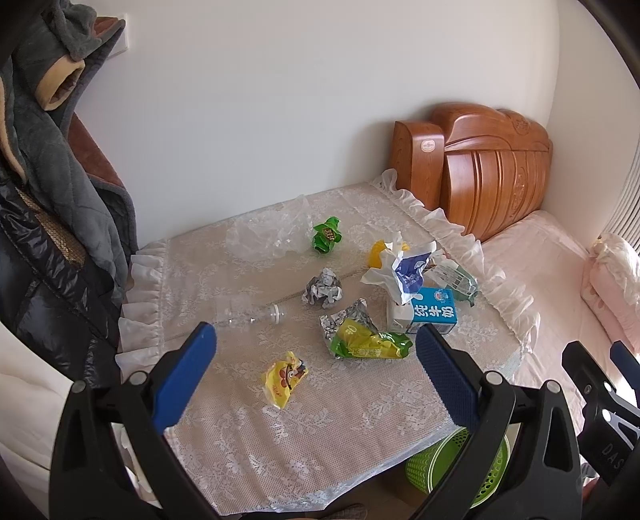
<question>Please work out how wide the crumpled paper ball is. Use m.</question>
<answer>I'd say 0.063 metres.</answer>
<question>How distant is the blue milk carton at 434,310 from the yellow snack wrapper at 283,377? Use m.</question>
<answer>About 0.234 metres apart.</answer>
<question>What's the distance between the green-yellow foil bag at 364,340 and the small green wrapper at 327,236? Use m.</question>
<answer>0.213 metres or so.</answer>
<question>What is the distance between the camera and the small green wrapper at 327,236? Use m.</question>
<answer>Its depth is about 0.457 metres.</answer>
